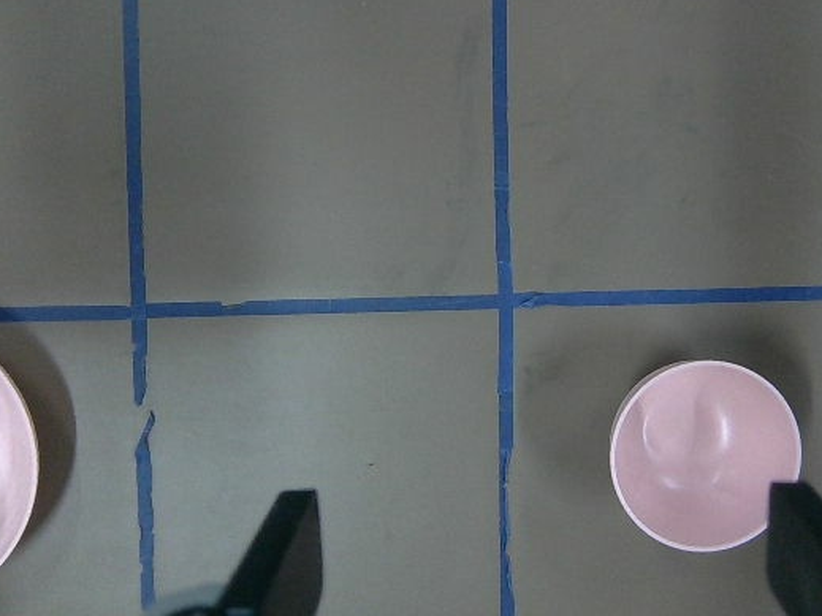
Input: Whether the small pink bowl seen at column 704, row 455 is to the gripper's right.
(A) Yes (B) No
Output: (A) Yes
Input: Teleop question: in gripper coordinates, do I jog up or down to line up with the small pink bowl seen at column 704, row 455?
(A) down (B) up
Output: (A) down
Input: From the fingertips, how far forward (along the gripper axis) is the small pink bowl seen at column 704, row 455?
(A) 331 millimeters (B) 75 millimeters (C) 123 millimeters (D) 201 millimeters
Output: (A) 331 millimeters
